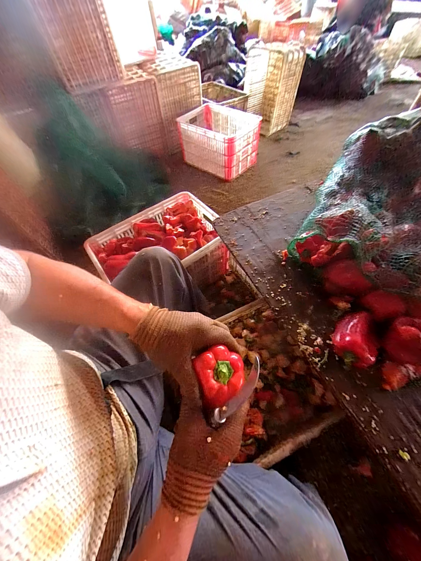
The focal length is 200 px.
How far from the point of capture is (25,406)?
18.9 cm

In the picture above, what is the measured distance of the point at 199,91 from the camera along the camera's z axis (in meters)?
1.328

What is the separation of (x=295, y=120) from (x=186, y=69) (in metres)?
1.073

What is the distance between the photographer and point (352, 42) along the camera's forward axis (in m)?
1.738

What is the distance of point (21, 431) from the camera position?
17.8 centimetres

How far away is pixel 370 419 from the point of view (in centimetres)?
41.3

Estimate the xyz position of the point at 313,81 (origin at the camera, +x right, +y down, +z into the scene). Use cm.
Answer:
(97.0, -187.2, 189.9)

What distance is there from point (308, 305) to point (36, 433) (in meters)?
0.563

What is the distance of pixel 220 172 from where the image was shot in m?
1.385

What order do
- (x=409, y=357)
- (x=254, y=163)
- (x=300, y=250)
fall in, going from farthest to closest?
(x=254, y=163) > (x=300, y=250) > (x=409, y=357)

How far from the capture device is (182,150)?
4.772 ft

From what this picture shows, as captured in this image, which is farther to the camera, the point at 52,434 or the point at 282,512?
the point at 282,512

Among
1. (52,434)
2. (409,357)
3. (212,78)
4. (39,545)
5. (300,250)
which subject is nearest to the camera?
(39,545)

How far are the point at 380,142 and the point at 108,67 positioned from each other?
131.1cm

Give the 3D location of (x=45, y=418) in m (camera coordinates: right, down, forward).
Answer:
(-0.166, 0.139, 0.203)

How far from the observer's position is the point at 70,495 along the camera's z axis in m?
0.196

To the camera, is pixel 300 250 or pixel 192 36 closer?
pixel 300 250

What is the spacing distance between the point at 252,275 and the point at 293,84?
1.745 m

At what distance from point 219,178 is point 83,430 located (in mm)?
1465

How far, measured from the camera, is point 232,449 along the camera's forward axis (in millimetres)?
243

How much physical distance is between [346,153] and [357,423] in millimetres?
832

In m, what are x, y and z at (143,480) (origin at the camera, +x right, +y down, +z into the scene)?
(-0.108, 0.323, 0.325)

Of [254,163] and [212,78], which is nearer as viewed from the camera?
[254,163]
